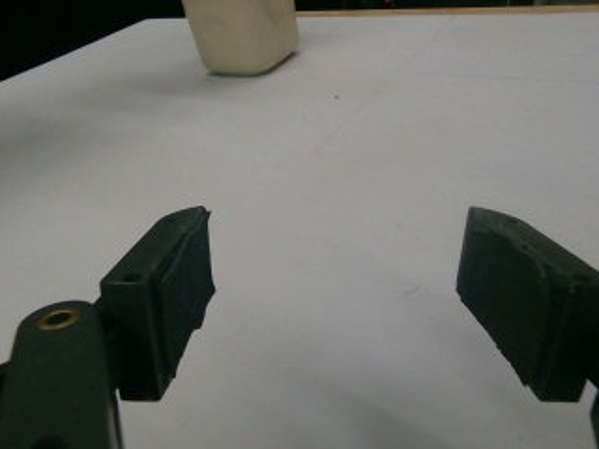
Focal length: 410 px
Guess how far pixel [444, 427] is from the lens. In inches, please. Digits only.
4.8
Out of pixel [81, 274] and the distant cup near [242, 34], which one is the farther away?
distant cup near [242, 34]
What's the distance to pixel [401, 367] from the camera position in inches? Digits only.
5.4
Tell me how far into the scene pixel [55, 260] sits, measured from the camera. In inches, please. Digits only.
8.5
